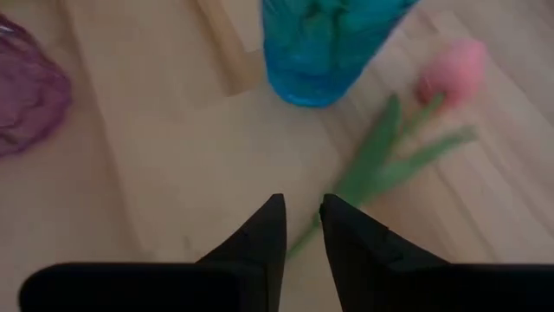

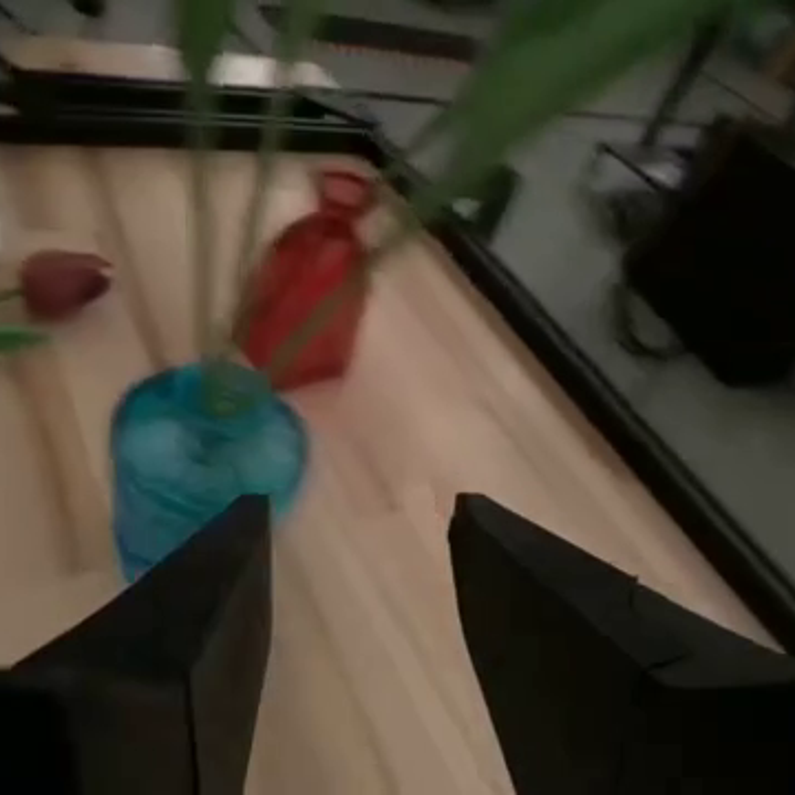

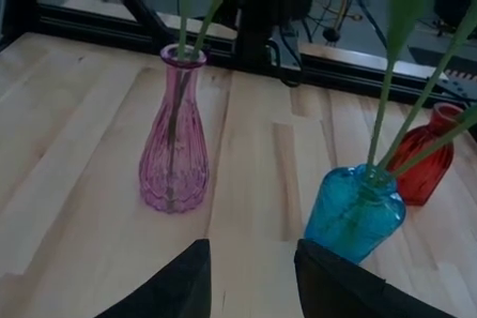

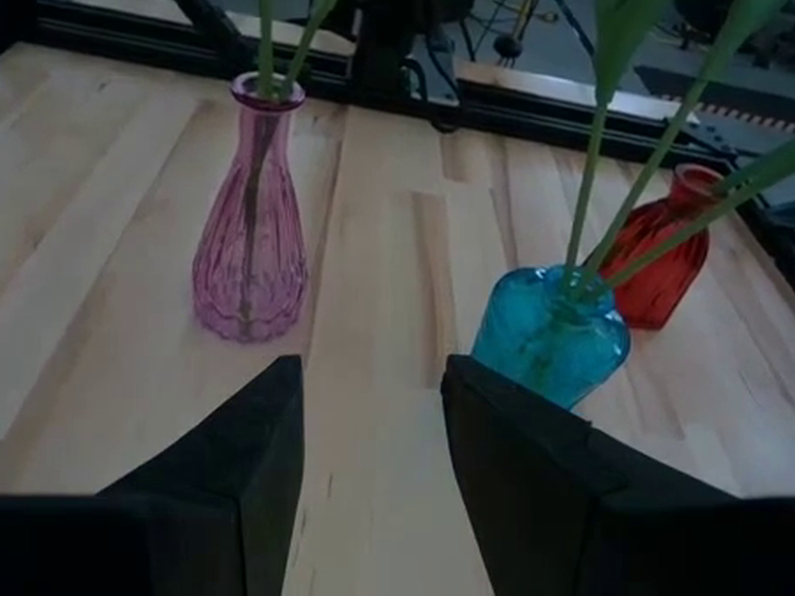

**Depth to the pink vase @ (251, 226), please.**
approx. 302 mm

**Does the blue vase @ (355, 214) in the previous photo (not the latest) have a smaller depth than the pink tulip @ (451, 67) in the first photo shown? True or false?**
false

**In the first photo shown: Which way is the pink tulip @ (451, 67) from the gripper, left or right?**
right

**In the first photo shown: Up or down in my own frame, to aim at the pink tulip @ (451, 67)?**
up

